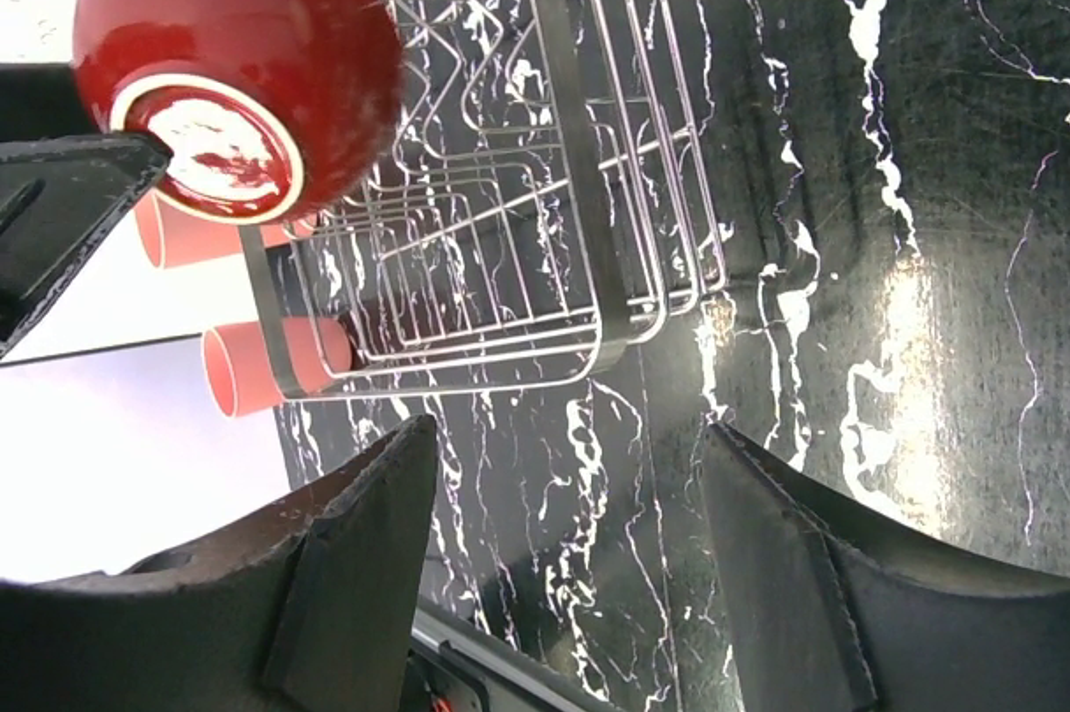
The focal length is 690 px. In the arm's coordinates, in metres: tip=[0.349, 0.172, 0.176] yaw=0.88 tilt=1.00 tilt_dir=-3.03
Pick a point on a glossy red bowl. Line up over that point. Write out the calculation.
Glossy red bowl: at (236, 37)
Where the gripper would land: (891, 322)
Offset right in the picture ≈ -0.132 m
Offset up in the picture ≈ 0.097 m
Picture right, in the arm's axes = (cos(yaw), sin(yaw)) = (cos(0.88), sin(0.88)) = (0.637, 0.771)
Picture up, in the arm's axes = (-sin(yaw), cos(yaw)) = (-0.771, 0.637)
Move = offset right · picture right + offset up · picture up = -0.132 · (0.637, 0.771) + 0.097 · (-0.771, 0.637) = (-0.159, -0.040) m
Target = tip + move = (0.349, 0.172) + (-0.159, -0.040) = (0.190, 0.132) m
Distance to move = √((-0.159)² + (-0.040)²) = 0.164 m
Lined up before moving (within 0.02 m)? 0.164 ≥ 0.02, so no
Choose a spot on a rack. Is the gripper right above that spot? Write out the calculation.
Rack: at (530, 231)
Where the gripper would land: (891, 322)
Offset right in the picture ≈ -0.207 m
Offset up in the picture ≈ 0.022 m
Picture right, in the arm's axes = (cos(yaw), sin(yaw)) = (cos(0.88), sin(0.88)) = (0.637, 0.771)
Picture up, in the arm's axes = (-sin(yaw), cos(yaw)) = (-0.771, 0.637)
Move = offset right · picture right + offset up · picture up = -0.207 · (0.637, 0.771) + 0.022 · (-0.771, 0.637) = (-0.149, -0.146) m
Target = tip + move = (0.349, 0.172) + (-0.149, -0.146) = (0.200, 0.026) m
Distance to move = √((-0.149)² + (-0.146)²) = 0.209 m
Lined up (within 0.02 m)? 0.209 ≥ 0.02, so no
